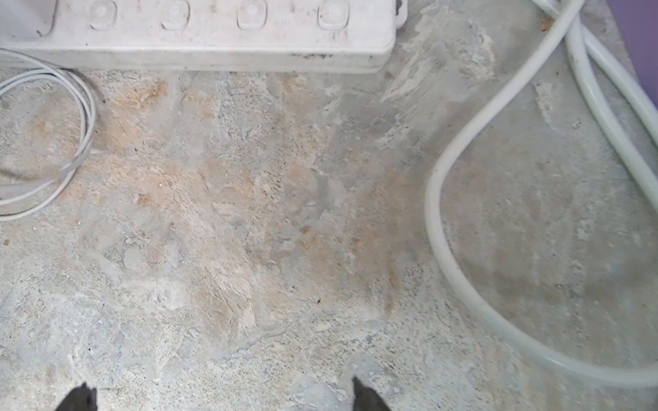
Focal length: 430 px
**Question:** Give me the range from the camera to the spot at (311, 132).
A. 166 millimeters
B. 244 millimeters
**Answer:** B.

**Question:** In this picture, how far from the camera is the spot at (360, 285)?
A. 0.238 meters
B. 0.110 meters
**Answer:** A.

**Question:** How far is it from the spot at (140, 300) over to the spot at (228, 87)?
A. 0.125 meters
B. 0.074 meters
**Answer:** A.

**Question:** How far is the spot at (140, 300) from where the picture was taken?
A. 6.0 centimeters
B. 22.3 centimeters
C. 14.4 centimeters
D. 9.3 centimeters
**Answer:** B.

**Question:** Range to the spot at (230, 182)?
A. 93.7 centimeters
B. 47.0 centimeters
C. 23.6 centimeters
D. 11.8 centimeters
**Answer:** C.

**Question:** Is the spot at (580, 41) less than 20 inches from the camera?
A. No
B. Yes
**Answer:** B.

